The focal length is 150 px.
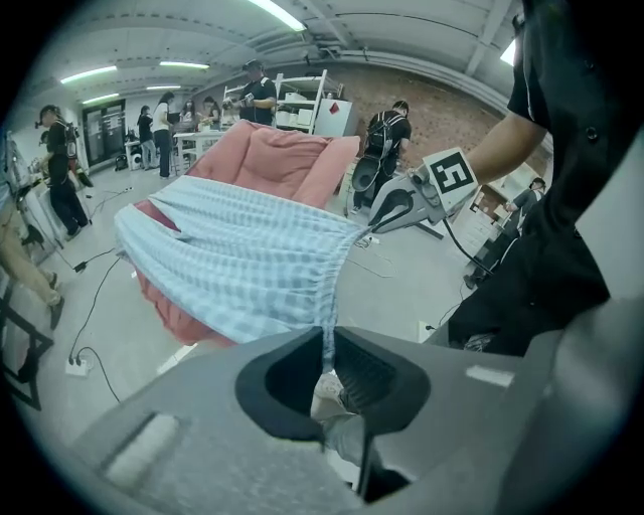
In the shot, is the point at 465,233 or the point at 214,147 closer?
the point at 214,147

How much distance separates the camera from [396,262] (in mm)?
1522

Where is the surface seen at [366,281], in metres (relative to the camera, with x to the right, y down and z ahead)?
(0.342, 0.241, 1.212)

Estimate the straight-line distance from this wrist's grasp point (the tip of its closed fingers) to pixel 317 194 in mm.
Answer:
365

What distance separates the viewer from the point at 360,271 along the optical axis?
1282mm

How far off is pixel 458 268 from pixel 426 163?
8.045ft

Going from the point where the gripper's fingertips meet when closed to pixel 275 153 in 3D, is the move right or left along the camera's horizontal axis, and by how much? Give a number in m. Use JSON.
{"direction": "left", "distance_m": 0.213}

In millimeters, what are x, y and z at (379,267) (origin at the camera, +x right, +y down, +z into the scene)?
(516, 144, 1384)

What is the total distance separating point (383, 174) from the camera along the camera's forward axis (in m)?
1.494

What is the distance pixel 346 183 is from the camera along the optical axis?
2449mm

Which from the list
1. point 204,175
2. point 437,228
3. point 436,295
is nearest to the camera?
point 204,175

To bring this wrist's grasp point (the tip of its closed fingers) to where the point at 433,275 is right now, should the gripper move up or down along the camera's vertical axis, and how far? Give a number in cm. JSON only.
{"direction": "down", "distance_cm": 21.3}

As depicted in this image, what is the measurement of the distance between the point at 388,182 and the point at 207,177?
70.9 cm

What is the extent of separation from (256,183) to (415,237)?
226.3 cm

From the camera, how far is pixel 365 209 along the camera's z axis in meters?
2.098

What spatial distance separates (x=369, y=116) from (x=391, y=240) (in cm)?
231.0

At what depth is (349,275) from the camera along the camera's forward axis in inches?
47.85

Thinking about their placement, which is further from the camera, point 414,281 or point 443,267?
point 443,267

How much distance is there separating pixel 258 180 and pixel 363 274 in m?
1.035

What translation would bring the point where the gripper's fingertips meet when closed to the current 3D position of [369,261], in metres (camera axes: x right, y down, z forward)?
(0.417, 0.035, 1.305)

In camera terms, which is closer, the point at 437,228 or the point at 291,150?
the point at 291,150

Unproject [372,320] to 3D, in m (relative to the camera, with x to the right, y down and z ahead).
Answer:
(0.323, 0.465, 0.957)

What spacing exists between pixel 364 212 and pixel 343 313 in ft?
5.136

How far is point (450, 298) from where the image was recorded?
129.1 cm

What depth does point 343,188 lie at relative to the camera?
2517 mm

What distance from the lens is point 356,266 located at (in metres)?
1.316

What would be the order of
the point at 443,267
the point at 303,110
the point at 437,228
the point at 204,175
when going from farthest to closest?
the point at 437,228 > the point at 303,110 > the point at 443,267 > the point at 204,175
